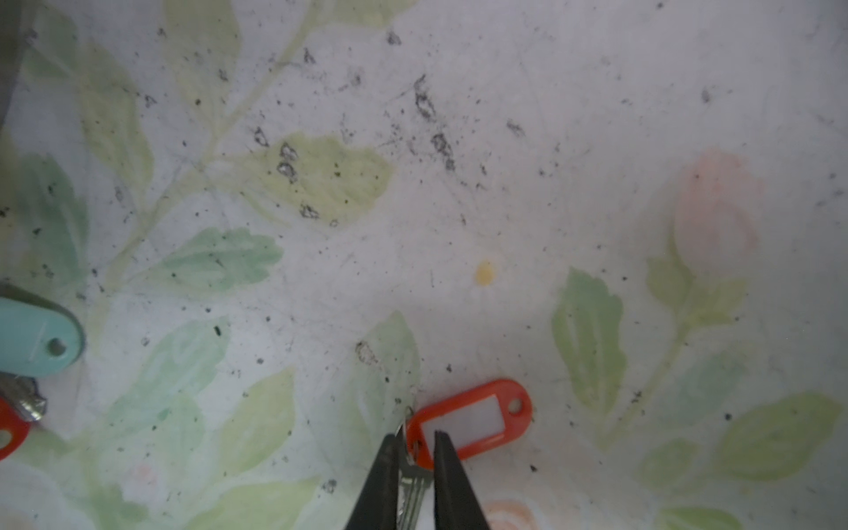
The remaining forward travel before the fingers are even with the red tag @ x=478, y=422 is 1.6 cm.
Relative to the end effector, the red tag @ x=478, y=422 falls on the right.
